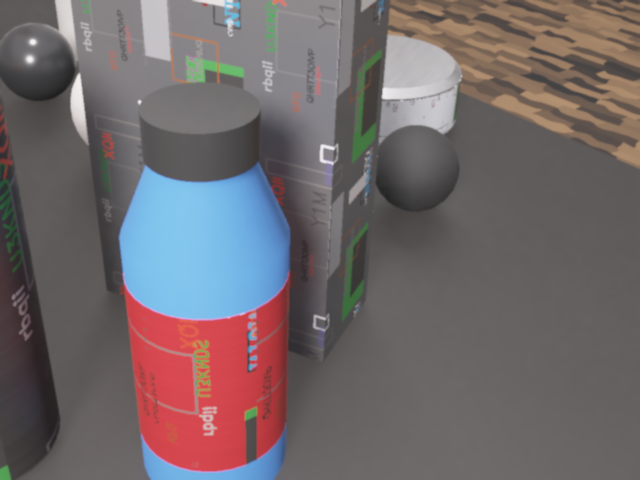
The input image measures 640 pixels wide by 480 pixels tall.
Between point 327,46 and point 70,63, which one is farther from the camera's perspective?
point 70,63

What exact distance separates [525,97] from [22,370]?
2.169 m

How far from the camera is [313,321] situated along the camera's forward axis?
1.013 feet

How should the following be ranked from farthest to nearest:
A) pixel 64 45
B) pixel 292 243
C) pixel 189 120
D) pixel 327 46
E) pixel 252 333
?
pixel 64 45
pixel 292 243
pixel 327 46
pixel 252 333
pixel 189 120

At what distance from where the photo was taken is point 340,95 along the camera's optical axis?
262 millimetres

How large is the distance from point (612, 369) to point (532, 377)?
0.031 meters

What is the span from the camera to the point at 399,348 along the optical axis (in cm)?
32.6

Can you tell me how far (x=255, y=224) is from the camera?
0.720 ft

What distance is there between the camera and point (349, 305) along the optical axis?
329 mm

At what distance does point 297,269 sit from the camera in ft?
0.983

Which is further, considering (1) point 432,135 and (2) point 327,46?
(1) point 432,135

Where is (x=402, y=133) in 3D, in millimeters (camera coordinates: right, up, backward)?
(37, 48, -391)

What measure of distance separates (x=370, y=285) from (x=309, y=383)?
6.4cm

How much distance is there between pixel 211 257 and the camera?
0.215 metres

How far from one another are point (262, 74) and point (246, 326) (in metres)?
0.083

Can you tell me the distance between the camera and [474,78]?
2.377 m

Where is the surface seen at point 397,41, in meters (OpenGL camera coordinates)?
(0.044, 0.113, -0.496)

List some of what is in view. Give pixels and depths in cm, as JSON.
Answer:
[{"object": "ball", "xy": [36, 62], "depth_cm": 46.6}]
